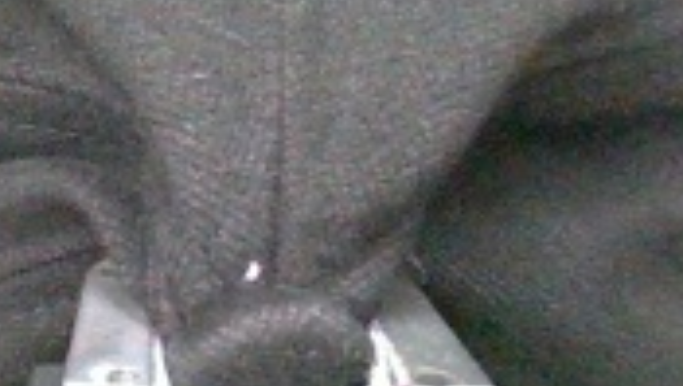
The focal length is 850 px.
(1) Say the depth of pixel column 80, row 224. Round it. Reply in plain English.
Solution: Looks like 9 cm.
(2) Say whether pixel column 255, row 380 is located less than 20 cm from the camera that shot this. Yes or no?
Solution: Yes.
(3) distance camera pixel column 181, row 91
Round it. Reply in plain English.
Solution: It's 8 cm away.
